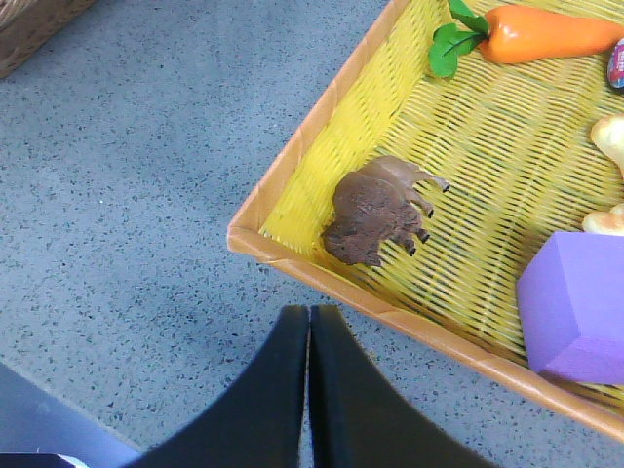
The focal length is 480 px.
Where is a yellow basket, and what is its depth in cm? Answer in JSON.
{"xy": [292, 255], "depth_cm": 22.0}
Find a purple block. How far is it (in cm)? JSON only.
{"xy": [575, 307], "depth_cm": 22.8}
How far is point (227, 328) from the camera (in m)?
0.283
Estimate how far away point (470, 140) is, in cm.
35.5
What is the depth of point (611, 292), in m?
0.233
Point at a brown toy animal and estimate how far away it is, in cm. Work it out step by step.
Location: (378, 210)
Edges: (334, 195), (427, 232)
Size in the image = sqrt((427 - 334)^2 + (232 - 195)^2) = 100 px
Physical size: about 5.9 cm
Distance from the camera = focal length * physical size / size in the image = 480 * 5.9 / 100 = 28.3 cm
